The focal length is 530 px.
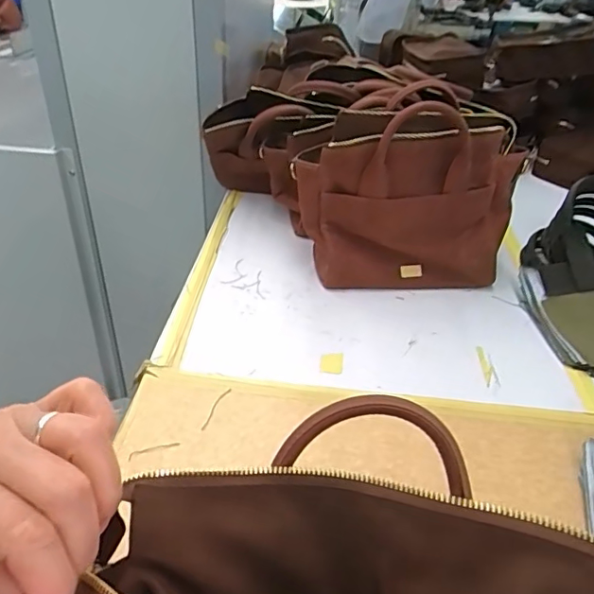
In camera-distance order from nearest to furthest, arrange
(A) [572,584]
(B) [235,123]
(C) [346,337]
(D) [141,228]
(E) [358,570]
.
1. (A) [572,584]
2. (E) [358,570]
3. (C) [346,337]
4. (B) [235,123]
5. (D) [141,228]

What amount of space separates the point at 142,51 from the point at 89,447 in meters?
0.766

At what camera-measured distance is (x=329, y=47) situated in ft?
3.407

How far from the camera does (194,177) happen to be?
0.915 m

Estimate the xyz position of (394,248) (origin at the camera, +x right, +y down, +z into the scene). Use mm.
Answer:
(124, -62, 674)

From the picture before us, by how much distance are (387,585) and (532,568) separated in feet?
0.220

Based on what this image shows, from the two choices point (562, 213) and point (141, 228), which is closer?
point (562, 213)

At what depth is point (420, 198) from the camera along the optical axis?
639 mm

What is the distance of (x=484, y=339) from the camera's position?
636 mm

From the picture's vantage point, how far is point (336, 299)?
67.8cm

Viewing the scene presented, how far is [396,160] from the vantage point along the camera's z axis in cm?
61.5

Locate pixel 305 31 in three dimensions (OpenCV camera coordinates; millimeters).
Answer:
(16, -544, 1094)

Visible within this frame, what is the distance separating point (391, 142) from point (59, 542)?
1.713ft

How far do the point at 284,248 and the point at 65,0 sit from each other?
50.0cm

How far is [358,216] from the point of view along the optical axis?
64.8 cm

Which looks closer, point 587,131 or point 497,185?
point 497,185

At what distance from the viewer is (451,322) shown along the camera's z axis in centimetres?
65.4

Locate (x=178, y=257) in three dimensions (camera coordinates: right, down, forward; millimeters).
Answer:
(-216, -72, 972)

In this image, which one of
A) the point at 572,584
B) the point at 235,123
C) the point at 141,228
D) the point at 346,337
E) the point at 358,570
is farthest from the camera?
the point at 141,228

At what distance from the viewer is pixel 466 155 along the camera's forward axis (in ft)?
2.059

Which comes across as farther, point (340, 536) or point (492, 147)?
point (492, 147)

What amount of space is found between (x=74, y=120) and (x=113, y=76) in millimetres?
104

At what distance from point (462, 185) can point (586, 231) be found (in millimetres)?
246
